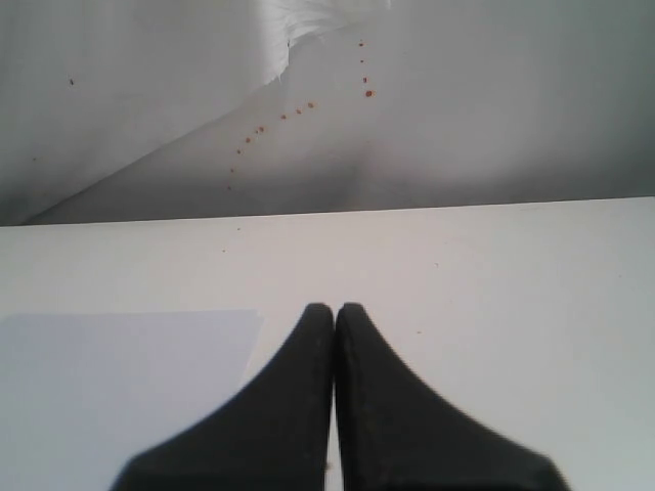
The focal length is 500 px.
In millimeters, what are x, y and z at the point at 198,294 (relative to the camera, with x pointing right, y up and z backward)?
(-144, -78, -568)

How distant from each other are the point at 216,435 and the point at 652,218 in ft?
2.106

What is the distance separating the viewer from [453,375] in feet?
1.403

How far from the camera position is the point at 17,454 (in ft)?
1.370

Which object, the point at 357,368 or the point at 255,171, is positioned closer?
the point at 357,368

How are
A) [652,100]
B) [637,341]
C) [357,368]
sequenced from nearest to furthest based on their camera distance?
[357,368], [637,341], [652,100]

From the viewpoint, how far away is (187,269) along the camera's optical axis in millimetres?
611

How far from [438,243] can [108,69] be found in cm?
47.9

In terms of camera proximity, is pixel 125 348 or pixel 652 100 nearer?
pixel 125 348

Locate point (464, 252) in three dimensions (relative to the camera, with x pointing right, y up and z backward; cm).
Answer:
(15.5, -3.1, -56.9)

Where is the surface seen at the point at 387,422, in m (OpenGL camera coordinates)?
(0.008, -0.026, -0.067)

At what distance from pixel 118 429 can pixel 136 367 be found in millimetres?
67

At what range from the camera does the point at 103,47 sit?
64.8 cm

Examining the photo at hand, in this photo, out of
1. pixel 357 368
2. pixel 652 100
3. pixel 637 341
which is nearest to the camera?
pixel 357 368

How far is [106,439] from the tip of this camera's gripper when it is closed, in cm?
37.8

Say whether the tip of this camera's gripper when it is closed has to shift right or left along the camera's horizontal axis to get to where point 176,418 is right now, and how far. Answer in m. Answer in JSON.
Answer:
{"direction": "left", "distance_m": 0.128}

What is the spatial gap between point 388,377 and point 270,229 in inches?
23.14

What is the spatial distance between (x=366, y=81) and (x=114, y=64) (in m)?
0.329

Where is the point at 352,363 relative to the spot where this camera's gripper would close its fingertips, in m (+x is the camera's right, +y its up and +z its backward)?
(0.003, 0.010, 0.033)

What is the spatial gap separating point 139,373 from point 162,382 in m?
0.028

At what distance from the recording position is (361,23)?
0.592 m

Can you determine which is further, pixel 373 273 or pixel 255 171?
pixel 255 171

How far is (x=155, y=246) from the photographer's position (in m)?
0.666

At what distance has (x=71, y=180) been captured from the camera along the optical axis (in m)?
0.790

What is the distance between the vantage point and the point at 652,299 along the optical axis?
47.2cm

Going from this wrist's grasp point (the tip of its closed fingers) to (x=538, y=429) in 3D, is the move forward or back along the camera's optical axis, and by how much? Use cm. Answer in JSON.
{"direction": "forward", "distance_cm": 25.7}

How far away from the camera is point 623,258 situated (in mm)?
526
